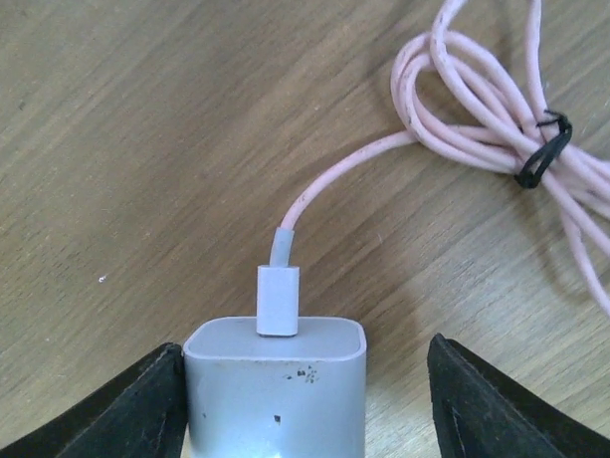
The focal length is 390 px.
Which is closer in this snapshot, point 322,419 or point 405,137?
point 322,419

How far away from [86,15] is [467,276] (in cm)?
12.4

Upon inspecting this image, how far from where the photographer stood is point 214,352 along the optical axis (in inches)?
3.22

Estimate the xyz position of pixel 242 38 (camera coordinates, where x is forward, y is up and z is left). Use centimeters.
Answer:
(10.2, 5.0, 1.6)

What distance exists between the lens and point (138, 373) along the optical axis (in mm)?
75

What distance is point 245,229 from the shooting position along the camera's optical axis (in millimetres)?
107

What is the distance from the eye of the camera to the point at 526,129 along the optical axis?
0.308ft

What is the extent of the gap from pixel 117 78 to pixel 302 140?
0.053m

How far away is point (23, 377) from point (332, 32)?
0.436 ft

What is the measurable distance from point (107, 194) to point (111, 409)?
0.063m

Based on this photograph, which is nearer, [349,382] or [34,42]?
[349,382]

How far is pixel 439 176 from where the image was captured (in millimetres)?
102

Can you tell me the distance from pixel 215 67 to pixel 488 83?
2.73 inches

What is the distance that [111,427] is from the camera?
0.064m

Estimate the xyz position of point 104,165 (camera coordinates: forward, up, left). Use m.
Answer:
(0.107, 0.017, 0.055)

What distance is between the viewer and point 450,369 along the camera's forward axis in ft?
0.276

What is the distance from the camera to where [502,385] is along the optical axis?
0.235 feet

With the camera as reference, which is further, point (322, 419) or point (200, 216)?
point (200, 216)

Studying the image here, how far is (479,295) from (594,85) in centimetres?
6.1

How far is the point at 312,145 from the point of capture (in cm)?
10.3

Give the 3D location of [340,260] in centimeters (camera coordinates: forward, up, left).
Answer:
(10.6, -0.9, -1.0)
